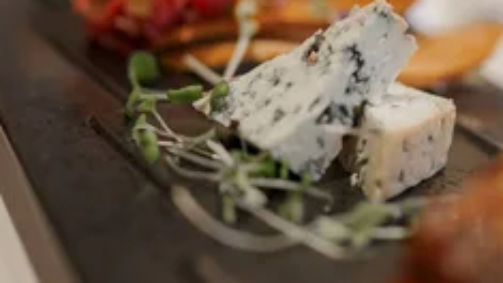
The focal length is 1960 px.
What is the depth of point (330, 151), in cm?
48.2
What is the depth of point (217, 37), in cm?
58.2
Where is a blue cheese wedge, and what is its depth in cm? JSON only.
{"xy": [317, 88], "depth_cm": 48.2}
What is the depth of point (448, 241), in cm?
39.5
